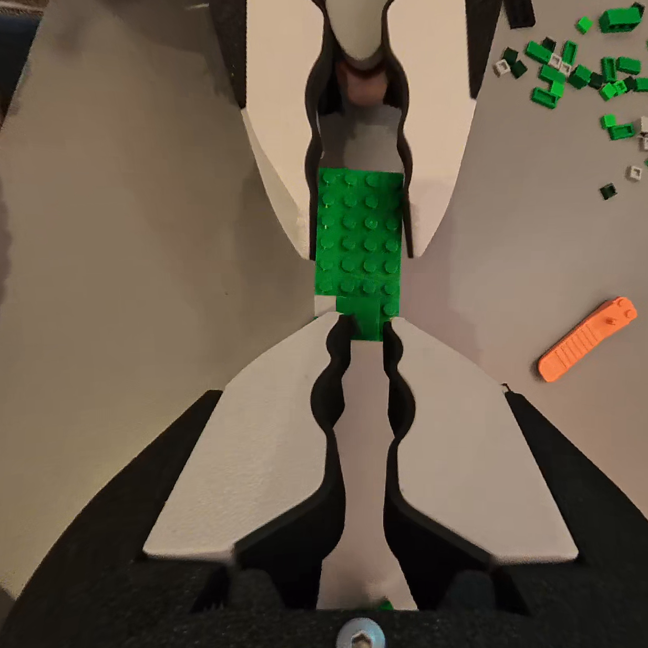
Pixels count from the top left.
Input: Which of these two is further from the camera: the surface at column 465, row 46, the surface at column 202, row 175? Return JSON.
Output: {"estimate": "surface at column 202, row 175"}
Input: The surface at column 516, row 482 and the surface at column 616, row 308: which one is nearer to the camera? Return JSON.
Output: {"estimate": "surface at column 516, row 482"}
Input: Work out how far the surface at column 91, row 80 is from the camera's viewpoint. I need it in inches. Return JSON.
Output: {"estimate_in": 9.3}
